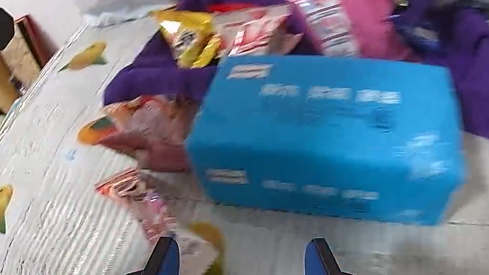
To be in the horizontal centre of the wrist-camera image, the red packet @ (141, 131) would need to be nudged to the right.
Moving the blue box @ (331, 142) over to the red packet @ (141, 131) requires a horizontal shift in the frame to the left.
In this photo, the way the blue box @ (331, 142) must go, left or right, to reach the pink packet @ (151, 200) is left.
